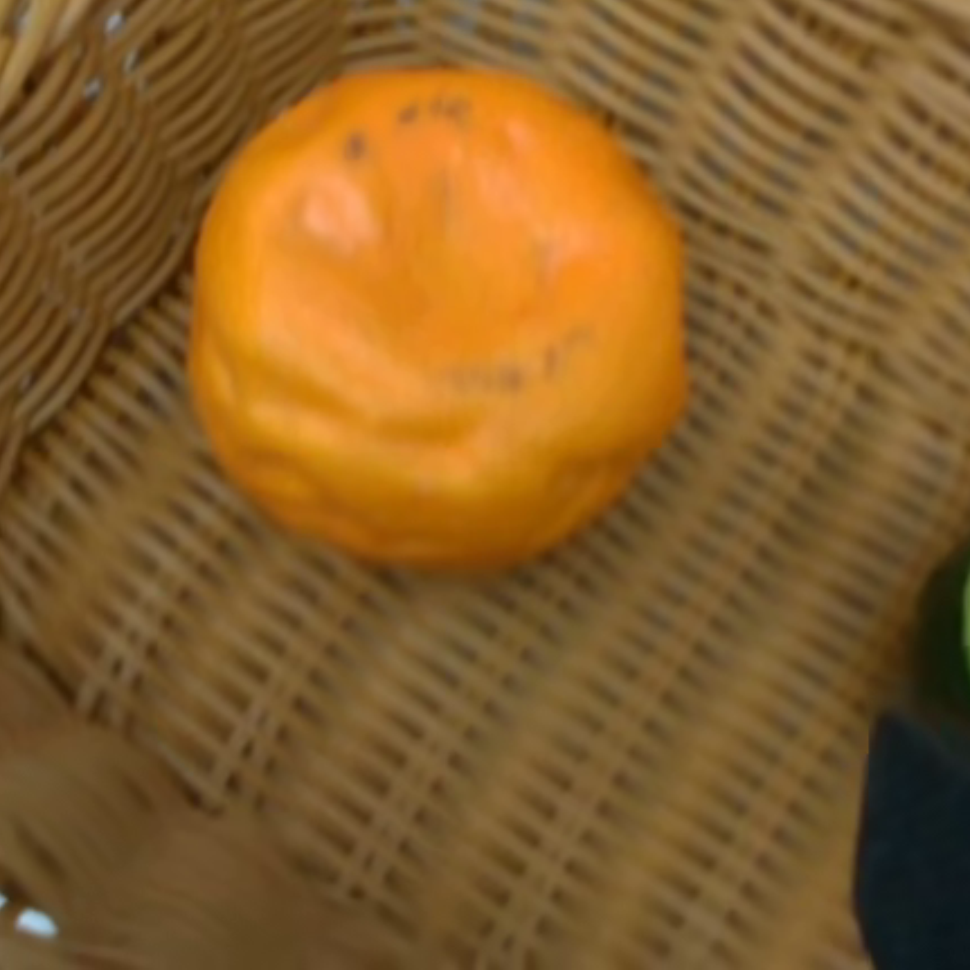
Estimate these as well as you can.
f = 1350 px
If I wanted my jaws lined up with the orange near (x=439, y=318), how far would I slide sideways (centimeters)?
That's 1.4 centimeters right.

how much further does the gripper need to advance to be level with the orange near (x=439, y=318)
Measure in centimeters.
About 6.3 centimeters along the axis.

